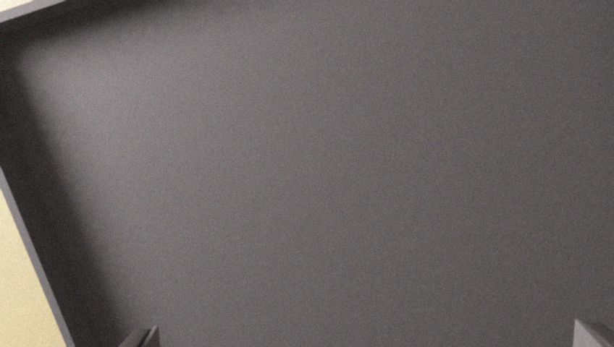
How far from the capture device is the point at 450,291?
273 millimetres

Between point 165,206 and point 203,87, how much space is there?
0.06 m

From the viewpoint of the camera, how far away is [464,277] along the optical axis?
272mm

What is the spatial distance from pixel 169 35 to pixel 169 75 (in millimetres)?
18

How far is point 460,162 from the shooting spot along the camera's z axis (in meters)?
0.26

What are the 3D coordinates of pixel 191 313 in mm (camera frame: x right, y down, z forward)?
(-58, 70, 282)

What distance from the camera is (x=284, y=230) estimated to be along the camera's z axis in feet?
0.89

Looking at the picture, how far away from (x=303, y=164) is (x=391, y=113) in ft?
0.15

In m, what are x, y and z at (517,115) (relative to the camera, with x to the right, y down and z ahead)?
(0.095, -0.026, 0.255)

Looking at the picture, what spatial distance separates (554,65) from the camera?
25.0 cm

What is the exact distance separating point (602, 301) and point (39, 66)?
28.9 cm

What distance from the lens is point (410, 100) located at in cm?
25.6

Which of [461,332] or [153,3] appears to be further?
[461,332]

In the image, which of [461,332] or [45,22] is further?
[461,332]

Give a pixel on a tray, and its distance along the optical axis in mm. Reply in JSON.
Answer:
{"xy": [313, 169], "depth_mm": 264}

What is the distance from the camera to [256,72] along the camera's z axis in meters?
0.26

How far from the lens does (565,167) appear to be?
259 millimetres
